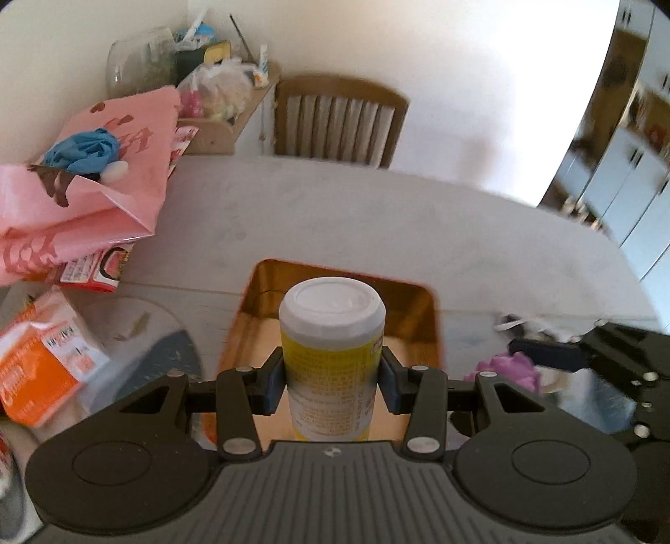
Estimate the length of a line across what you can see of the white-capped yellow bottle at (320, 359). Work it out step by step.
True size ≈ 3.6 cm
Opposite edges: (284, 359), (379, 359)
Size in pixels = 379 - 284 = 95 px
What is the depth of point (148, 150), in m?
0.31
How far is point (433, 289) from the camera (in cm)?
38.9
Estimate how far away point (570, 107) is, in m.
0.90
